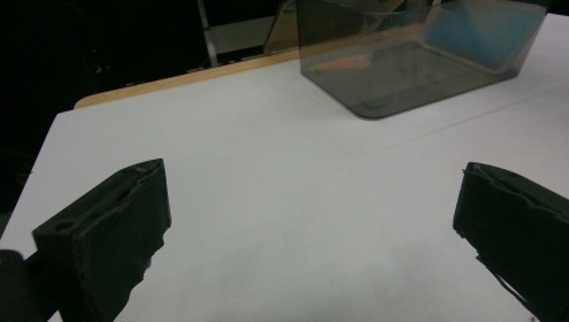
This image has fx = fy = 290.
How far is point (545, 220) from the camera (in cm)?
6.3
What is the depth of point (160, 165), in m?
0.08
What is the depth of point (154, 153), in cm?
27.9
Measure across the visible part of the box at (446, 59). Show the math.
Physical size ≈ 25.5 cm
Opposite edges: (301, 59), (525, 59)
Size in pixels = 525 - 301 = 224 px
